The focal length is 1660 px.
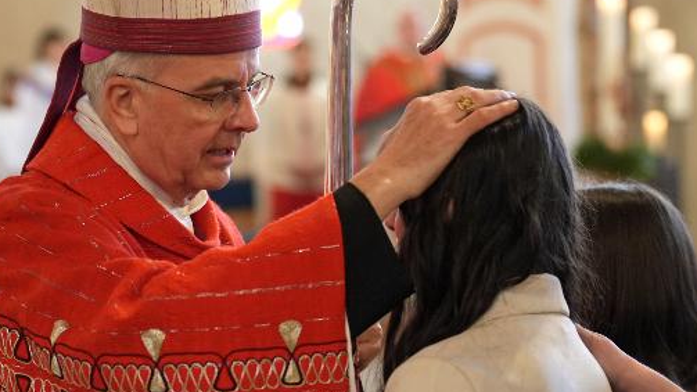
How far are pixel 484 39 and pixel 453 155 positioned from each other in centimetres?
898

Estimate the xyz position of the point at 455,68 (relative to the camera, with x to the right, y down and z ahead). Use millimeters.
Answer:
(548, -655, 8530)

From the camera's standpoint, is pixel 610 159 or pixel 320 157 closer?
pixel 610 159

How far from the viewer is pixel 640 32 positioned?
10.00 meters

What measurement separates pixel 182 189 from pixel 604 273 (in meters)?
0.59

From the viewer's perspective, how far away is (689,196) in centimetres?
1227

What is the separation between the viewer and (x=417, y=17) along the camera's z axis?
12.0m

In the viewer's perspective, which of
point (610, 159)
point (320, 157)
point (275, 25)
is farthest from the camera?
point (275, 25)

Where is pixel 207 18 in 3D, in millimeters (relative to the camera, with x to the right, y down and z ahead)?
(-182, -228, 2127)

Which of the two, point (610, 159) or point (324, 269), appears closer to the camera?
point (324, 269)

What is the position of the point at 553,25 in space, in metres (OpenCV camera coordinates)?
(1.31, -1.09, 10.60)

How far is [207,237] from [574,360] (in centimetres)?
65

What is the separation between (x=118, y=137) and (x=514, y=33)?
8.69 m

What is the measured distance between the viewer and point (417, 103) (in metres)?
1.84

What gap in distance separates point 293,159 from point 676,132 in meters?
2.73

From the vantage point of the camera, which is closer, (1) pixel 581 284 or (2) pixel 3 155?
(1) pixel 581 284

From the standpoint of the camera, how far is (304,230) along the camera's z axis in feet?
6.18

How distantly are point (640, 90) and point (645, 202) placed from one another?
777 cm

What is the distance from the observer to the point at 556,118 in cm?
1048

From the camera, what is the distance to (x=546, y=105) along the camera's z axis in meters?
10.5

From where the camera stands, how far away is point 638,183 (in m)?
2.39

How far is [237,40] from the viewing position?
2157mm

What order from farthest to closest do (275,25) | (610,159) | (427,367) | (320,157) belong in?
1. (275,25)
2. (320,157)
3. (610,159)
4. (427,367)
